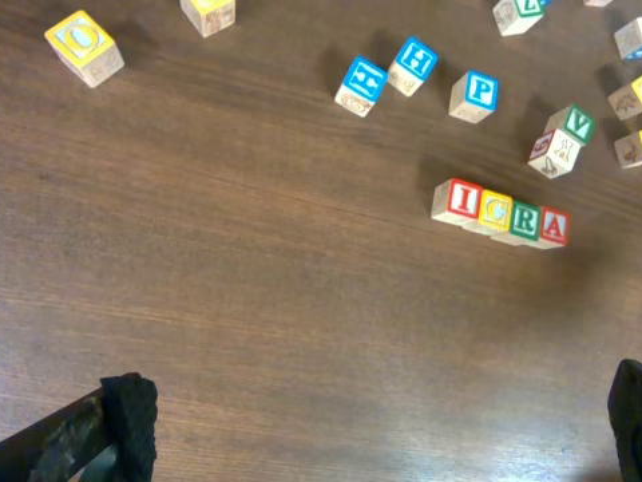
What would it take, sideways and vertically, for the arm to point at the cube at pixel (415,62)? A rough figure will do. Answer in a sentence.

Shift it 38 millimeters to the right and 47 millimeters up.

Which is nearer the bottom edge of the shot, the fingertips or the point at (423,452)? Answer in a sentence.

The point at (423,452) is nearer the bottom of the shot than the fingertips.

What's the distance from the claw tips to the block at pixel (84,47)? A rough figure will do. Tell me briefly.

Close to 316 millimeters.

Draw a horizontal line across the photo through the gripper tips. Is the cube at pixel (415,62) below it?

No.

